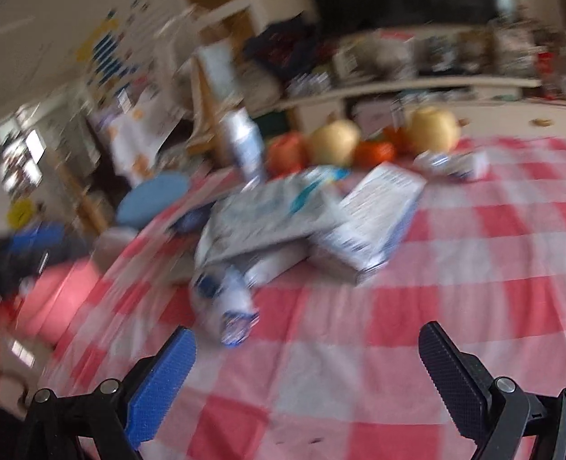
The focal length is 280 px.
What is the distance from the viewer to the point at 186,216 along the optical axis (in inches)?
13.04

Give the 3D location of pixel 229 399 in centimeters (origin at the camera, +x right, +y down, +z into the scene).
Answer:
(-4.2, 12.4, 17.6)

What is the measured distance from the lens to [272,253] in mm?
267

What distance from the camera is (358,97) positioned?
130.1 centimetres

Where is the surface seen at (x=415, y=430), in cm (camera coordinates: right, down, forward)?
(7.5, 11.7, 11.7)

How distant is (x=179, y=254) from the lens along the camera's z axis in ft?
1.255

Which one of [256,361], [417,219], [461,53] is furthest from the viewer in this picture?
[461,53]

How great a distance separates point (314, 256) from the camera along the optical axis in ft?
0.817

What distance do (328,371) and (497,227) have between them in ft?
0.706

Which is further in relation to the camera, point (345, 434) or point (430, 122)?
point (430, 122)

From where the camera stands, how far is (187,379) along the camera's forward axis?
7.95 inches

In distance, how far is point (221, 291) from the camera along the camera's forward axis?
228mm

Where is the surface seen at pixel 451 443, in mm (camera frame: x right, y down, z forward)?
(93, 121, 100)

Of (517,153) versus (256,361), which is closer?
(256,361)

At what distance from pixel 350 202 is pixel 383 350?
0.455 ft

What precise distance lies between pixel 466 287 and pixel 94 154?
1550 millimetres

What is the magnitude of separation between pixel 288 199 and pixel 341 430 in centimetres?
19.9

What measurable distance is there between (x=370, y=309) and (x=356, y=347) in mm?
36

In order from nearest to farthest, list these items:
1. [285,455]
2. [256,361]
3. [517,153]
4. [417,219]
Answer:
[285,455]
[256,361]
[417,219]
[517,153]

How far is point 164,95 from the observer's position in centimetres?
126.0

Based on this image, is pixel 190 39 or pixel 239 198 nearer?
pixel 239 198

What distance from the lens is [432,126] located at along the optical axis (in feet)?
1.107

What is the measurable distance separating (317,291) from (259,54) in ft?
4.923
